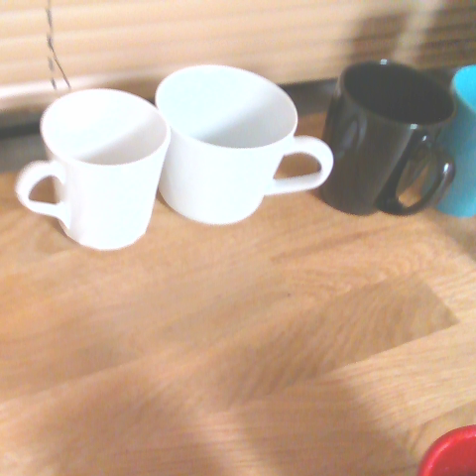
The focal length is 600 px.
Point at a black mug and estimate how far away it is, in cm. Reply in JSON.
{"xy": [389, 109], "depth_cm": 46.8}
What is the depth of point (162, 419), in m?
0.338
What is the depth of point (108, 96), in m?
0.397
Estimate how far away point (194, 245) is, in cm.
43.0
